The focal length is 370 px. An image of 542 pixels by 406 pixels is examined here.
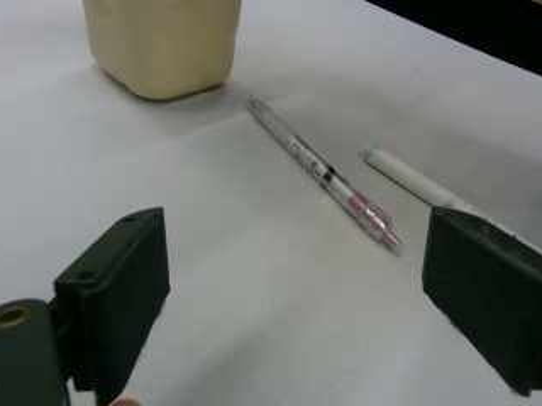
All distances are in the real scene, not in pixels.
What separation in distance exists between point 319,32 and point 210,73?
21.2 cm

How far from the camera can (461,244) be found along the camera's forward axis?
0.272ft

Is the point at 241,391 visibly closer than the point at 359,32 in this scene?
Yes

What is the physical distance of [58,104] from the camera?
230mm

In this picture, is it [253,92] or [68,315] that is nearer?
[68,315]

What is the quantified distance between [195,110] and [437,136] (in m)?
0.191

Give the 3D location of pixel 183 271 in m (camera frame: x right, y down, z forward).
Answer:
(-0.038, 0.030, 0.161)

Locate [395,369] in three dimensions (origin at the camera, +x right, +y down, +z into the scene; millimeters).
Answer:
(50, 67, 147)

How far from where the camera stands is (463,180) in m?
0.257

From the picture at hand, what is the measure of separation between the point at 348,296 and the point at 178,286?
0.076 m

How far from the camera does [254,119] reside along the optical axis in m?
0.262

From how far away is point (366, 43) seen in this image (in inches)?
16.73

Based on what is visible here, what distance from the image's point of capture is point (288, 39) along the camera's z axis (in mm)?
386

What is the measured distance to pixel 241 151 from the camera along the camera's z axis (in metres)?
0.232

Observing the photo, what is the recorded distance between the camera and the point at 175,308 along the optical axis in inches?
5.82

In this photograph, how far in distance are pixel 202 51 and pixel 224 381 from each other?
0.198 metres

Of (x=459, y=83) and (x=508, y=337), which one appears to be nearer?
(x=508, y=337)
